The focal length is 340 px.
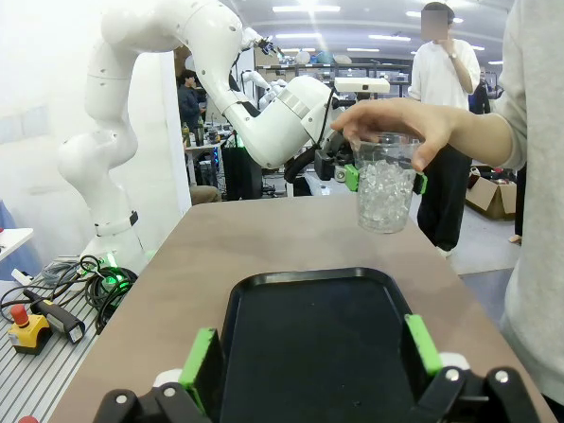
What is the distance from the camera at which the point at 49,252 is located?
2.05m

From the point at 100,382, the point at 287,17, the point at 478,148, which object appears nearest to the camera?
the point at 100,382

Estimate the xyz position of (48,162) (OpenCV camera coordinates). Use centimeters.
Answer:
(-147.7, -32.4, 183.1)

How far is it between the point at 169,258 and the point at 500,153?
63.3 cm

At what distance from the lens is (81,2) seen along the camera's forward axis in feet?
4.99

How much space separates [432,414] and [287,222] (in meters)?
0.72

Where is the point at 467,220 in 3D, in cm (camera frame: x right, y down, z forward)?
(172.1, 7.7, 288.2)

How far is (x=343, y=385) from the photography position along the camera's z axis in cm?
34.3

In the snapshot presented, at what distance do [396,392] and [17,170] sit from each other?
247.3 centimetres

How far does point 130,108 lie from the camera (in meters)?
1.73

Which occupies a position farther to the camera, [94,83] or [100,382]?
[94,83]

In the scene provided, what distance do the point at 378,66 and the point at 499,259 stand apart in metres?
4.34

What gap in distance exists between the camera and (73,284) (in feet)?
2.53

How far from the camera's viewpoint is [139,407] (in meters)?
0.10

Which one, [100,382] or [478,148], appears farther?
[478,148]

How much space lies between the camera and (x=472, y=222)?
2.85 metres

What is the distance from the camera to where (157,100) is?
1.73m

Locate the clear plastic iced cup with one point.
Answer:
(383,185)
